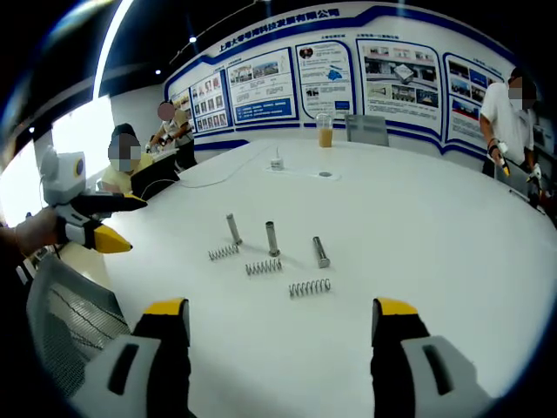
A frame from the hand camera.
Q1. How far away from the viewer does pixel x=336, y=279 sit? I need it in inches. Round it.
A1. Approx. 9 inches.

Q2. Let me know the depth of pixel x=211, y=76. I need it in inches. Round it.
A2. Approx. 92 inches.

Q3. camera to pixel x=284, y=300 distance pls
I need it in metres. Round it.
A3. Approx. 0.21 metres.

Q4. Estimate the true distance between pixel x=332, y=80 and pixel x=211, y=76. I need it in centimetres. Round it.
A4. Approx. 213 centimetres.

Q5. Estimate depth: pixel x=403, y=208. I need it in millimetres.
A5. Approx. 347 millimetres.

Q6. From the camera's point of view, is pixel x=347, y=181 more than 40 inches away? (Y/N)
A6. N.

